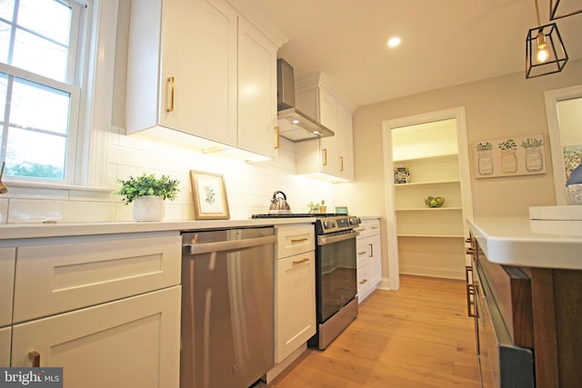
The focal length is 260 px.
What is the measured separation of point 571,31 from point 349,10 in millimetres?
2060

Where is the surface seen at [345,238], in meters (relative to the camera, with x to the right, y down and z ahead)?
(0.47, 0.38, 2.27)

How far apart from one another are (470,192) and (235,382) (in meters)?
3.14

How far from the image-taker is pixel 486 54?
2631 millimetres

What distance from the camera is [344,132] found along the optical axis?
3562 millimetres

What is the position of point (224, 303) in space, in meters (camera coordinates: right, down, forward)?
(-0.31, 0.51, 1.22)

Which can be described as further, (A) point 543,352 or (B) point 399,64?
(B) point 399,64

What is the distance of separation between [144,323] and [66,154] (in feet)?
3.29

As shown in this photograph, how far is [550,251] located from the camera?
375 millimetres

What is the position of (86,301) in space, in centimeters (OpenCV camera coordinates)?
(-62, 32, 80)

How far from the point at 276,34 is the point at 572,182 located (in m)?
2.13

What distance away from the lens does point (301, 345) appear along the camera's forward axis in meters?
1.83

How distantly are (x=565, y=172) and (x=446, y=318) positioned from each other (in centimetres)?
202

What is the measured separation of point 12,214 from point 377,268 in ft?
10.8

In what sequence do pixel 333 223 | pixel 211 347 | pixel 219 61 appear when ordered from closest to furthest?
pixel 211 347, pixel 219 61, pixel 333 223

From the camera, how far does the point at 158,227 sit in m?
0.98

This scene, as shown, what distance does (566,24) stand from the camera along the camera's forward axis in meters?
2.27

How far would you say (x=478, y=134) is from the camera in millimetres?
3102

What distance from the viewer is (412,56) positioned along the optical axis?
2648mm

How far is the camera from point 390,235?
347cm

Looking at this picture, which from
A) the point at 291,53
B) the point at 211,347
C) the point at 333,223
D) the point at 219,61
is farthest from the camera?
the point at 291,53

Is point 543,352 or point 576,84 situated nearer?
point 543,352

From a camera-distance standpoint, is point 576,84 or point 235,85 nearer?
point 235,85
